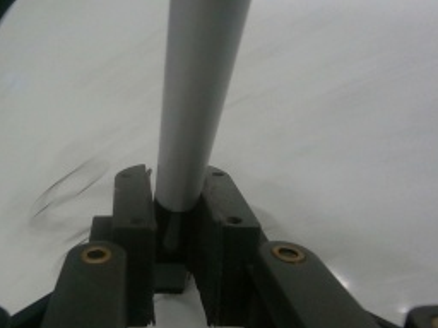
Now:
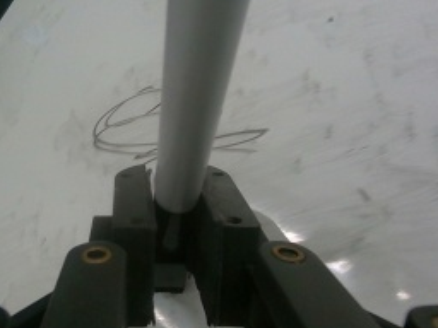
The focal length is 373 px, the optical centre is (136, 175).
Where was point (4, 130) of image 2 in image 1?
out of view
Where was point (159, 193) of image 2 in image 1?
on the gripper
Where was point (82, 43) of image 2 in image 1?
[28, 118]
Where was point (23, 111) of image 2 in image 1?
out of view
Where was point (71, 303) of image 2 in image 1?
on the gripper
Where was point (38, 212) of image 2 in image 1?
out of view
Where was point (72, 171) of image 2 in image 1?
[16, 250]
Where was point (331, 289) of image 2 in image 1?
on the gripper
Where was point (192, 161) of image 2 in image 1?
on the gripper
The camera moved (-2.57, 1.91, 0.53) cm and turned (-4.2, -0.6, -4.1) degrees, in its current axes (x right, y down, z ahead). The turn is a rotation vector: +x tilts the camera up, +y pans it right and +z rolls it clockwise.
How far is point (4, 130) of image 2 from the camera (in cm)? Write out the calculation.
In image 1: out of view, so can't triangulate
Estimated depth ~ 20.4 cm
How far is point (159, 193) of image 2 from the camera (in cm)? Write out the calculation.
In image 1: it moves with the camera, so can't triangulate
Estimated depth ~ 8.8 cm
